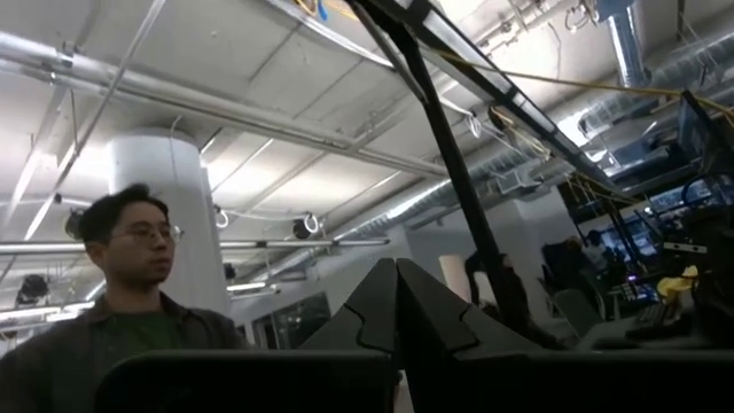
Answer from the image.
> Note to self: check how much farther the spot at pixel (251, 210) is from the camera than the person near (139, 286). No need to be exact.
13 feet.
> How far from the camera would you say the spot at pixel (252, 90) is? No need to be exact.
10 feet.
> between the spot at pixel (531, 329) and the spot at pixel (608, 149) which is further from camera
The spot at pixel (608, 149).
